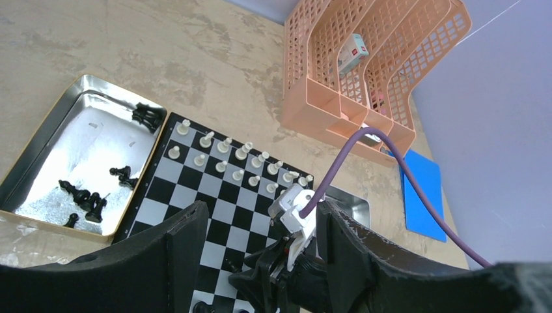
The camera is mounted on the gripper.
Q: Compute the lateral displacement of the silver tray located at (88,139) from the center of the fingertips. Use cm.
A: 24.8 cm to the left
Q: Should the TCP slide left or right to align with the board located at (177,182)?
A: Left
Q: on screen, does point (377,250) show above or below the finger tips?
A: Below
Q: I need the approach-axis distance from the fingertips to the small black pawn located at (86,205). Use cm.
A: Roughly 10.1 cm
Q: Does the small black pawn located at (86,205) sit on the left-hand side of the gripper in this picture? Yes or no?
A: Yes
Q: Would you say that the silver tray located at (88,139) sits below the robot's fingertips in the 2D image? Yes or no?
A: No
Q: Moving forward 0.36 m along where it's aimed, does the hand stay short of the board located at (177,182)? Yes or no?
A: No
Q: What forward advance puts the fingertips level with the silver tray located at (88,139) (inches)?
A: Roughly 7.4 in
